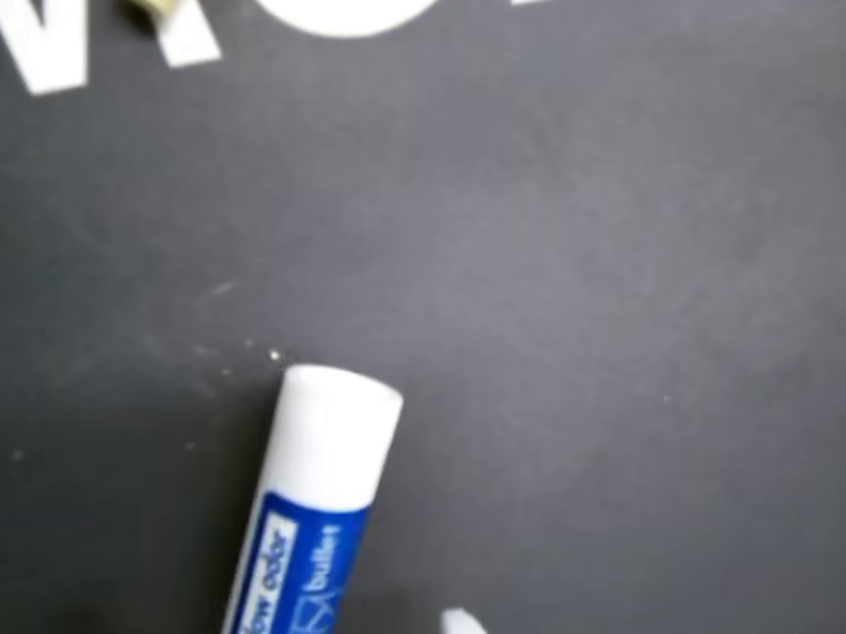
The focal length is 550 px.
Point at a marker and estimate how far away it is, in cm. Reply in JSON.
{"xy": [335, 422], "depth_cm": 7.9}
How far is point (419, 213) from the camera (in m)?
0.09
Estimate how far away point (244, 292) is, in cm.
9.1
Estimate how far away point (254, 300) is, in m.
0.09
